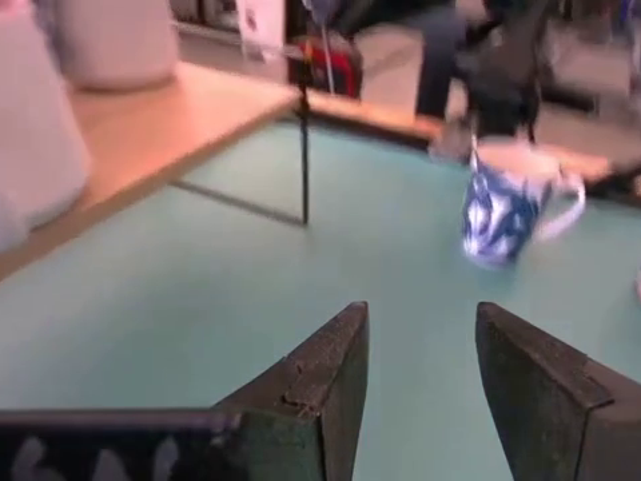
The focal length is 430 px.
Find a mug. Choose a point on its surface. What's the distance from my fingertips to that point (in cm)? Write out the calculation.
Where the fingertips would meet: at (424, 320), depth ≈ 11.0 cm
Mug: at (516, 181), depth ≈ 39.4 cm
Forward = object depth - fingertip depth = 39.4 - 11.0 = 28.4 cm
Right of the fingertips ≈ 11.0 cm
Down from the fingertips ≈ -7.8 cm
Total distance = √(forward² + right² + down²) = √(28.4² + 11.0² + (-7.8)²) = 31.4 cm
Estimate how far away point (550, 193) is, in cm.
41.5
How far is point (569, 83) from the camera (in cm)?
90.8
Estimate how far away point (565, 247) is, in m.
0.49
